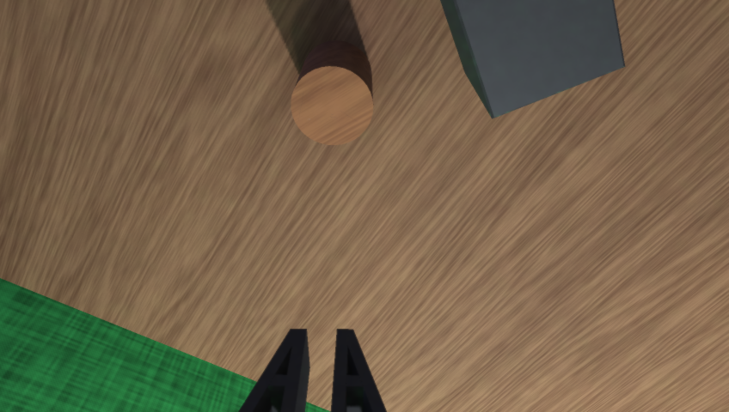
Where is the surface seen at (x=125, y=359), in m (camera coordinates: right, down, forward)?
(-0.257, 0.165, 0.538)

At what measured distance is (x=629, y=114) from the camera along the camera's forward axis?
23.2 centimetres

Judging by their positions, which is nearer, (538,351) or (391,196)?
(391,196)

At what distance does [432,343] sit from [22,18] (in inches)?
10.48

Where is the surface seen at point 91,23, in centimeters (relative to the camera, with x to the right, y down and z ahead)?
(-11.5, -7.7, 21.1)

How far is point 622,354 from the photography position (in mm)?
313

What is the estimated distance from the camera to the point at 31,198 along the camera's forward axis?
255 millimetres

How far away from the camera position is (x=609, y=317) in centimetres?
29.7

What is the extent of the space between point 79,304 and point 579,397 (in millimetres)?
321

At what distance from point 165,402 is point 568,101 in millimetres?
495

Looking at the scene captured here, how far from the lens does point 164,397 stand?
53.1cm

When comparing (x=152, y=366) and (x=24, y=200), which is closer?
(x=24, y=200)

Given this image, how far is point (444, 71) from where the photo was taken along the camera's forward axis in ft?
0.727

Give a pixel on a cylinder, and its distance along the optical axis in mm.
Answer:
(333, 93), 186 mm

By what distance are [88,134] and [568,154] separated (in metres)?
0.229

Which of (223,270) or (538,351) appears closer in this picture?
(223,270)

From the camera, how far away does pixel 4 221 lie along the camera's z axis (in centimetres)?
26.2

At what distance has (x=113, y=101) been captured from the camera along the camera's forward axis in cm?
22.9
